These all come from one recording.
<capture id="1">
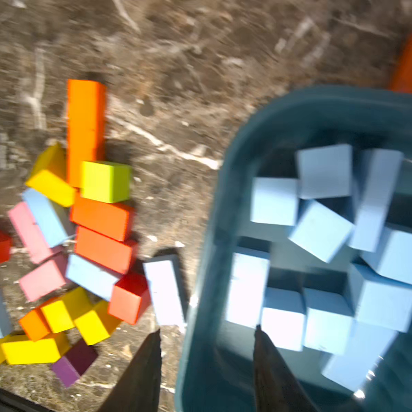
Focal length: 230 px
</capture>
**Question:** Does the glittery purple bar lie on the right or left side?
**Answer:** left

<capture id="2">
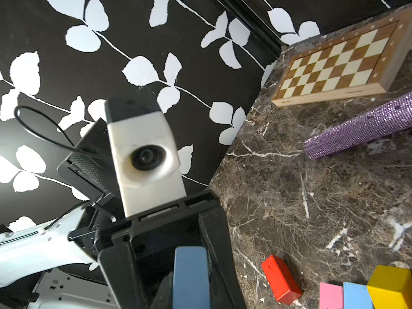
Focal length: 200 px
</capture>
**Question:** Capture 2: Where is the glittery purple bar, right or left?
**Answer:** right

